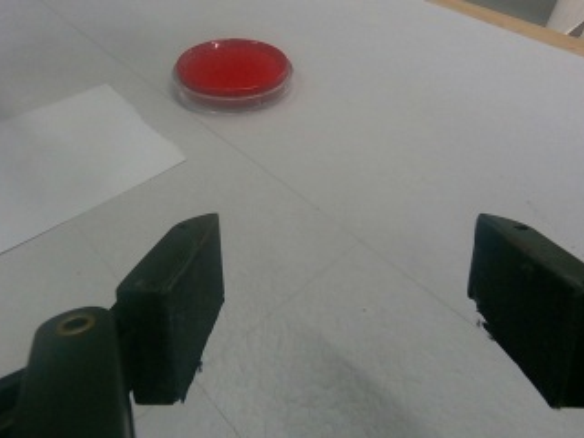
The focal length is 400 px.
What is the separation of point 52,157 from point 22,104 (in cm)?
6.6

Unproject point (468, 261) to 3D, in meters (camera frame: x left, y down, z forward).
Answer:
(-0.080, 0.019, 0.177)

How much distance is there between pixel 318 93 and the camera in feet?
0.894

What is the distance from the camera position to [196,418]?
0.435 ft

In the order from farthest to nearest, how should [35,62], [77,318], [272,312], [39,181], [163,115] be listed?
[35,62]
[163,115]
[39,181]
[272,312]
[77,318]

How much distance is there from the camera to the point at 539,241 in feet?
0.257

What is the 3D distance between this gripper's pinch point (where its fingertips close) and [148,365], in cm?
6.0

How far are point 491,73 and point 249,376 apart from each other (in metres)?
0.284

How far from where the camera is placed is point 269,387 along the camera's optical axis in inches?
5.49

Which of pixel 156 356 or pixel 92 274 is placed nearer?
pixel 156 356

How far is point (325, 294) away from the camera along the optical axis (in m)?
0.165

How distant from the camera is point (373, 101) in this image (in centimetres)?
26.7

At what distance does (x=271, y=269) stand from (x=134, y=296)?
0.107m

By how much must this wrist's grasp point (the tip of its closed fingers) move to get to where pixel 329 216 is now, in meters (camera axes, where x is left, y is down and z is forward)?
(-0.004, -0.008, 0.083)

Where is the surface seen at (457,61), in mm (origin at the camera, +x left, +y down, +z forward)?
(-132, -126, 309)

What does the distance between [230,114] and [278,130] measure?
3.5cm

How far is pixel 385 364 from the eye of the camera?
0.145m

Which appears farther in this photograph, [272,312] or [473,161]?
[473,161]

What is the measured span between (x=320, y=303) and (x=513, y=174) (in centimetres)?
14.0

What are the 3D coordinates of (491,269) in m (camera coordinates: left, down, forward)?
(-0.045, 0.011, 0.087)

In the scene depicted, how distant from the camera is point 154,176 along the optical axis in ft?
0.701

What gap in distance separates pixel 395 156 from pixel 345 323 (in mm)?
113

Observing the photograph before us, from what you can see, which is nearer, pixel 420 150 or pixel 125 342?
pixel 125 342

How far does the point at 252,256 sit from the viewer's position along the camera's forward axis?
17.8cm

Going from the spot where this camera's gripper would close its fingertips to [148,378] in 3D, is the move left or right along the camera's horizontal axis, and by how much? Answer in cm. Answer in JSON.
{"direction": "left", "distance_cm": 4.0}

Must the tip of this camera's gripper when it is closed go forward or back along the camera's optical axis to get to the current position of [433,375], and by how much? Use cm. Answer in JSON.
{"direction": "forward", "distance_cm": 3.0}

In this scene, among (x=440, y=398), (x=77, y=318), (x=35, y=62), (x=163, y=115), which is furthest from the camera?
(x=35, y=62)
